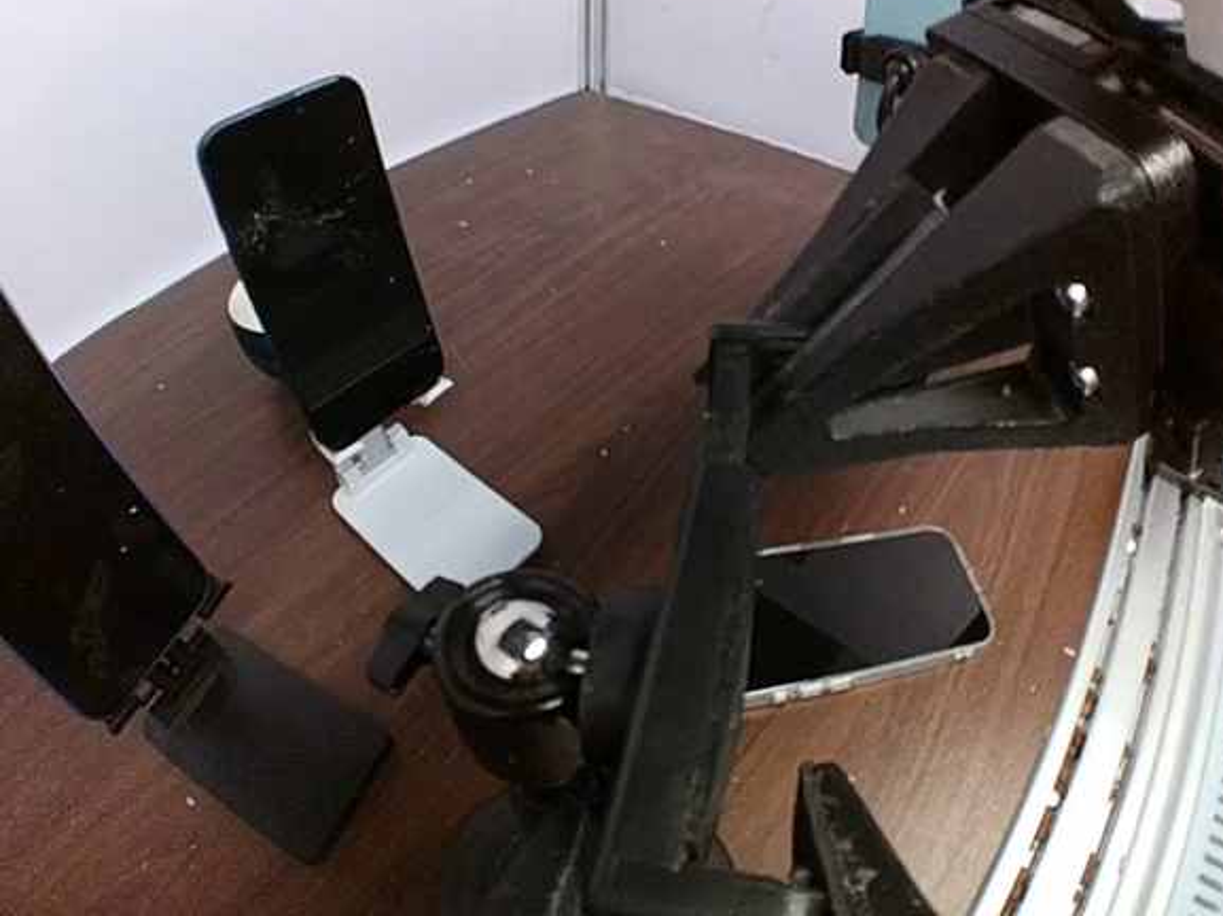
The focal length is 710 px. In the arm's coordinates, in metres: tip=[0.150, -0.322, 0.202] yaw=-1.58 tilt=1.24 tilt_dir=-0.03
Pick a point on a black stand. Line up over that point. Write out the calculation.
Black stand: pixel (261, 736)
Where the gripper would land: (704, 798)
Offset right in the picture ≈ -0.182 m
Offset up in the picture ≈ 0.058 m
Picture right, in the arm's axes = (cos(yaw), sin(yaw)) = (cos(-1.58), sin(-1.58)) = (-0.009, -1.000)
Picture up, in the arm's axes = (-sin(yaw), cos(yaw)) = (1.000, -0.009)
Move = offset right * picture right + offset up * picture up = -0.182 * (-0.009, -1.000) + 0.058 * (1.000, -0.009) = (0.060, 0.181) m
Goal = tip + move = (0.150, -0.322) + (0.060, 0.181) = (0.210, -0.141) m
Distance to move = sqrt(0.060^2 + 0.181^2) = 0.191 m
Lined up already (within 0.02 m)? 0.191 >= 0.02, so no
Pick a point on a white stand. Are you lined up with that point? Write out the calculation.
White stand: pixel (427, 514)
Where the gripper would land: (704, 798)
Offset right in the picture ≈ -0.132 m
Offset up in the picture ≈ 0.190 m
Picture right, in the arm's axes = (cos(yaw), sin(yaw)) = (cos(-1.58), sin(-1.58)) = (-0.009, -1.000)
Picture up, in the arm's axes = (-sin(yaw), cos(yaw)) = (1.000, -0.009)
Move = offset right * picture right + offset up * picture up = -0.132 * (-0.009, -1.000) + 0.190 * (1.000, -0.009) = (0.191, 0.130) m
Goal = tip + move = (0.150, -0.322) + (0.191, 0.130) = (0.341, -0.192) m
Distance to move = sqrt(0.191^2 + 0.130^2) = 0.231 m
Lined up (within 0.02 m)? 0.231 >= 0.02, so no
